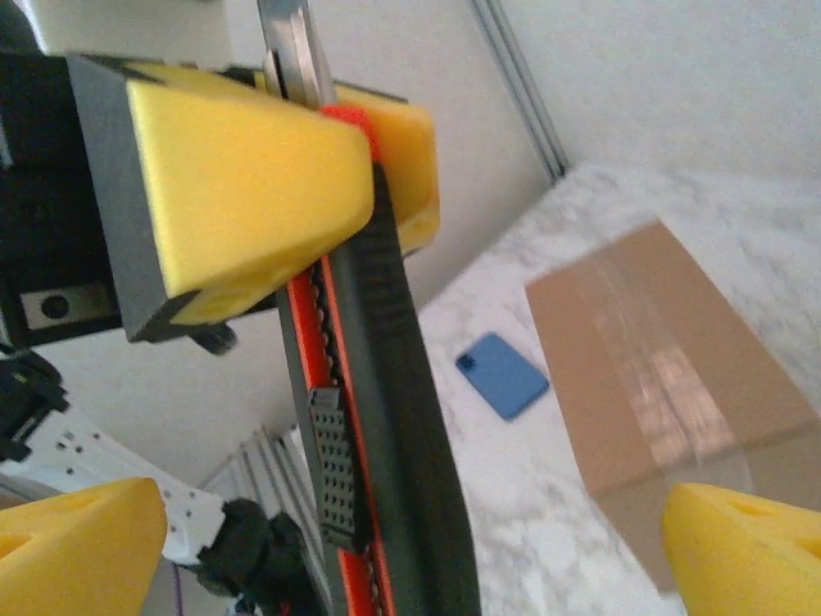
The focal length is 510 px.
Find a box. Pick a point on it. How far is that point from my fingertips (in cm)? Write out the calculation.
Where the fingertips would meet: at (413, 507), depth ≈ 9.3 cm
Box: at (674, 397), depth ≈ 32.5 cm
Ahead = object depth − fingertip depth = 32.5 − 9.3 = 23.2 cm
Right of the fingertips ≈ 17.0 cm
Down from the fingertips ≈ 1.9 cm
Total distance = √(ahead² + right² + down²) = √(23.2² + 17.0² + 1.9²) = 28.8 cm
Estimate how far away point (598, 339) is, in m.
0.393
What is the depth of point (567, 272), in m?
0.467
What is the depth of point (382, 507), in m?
0.091
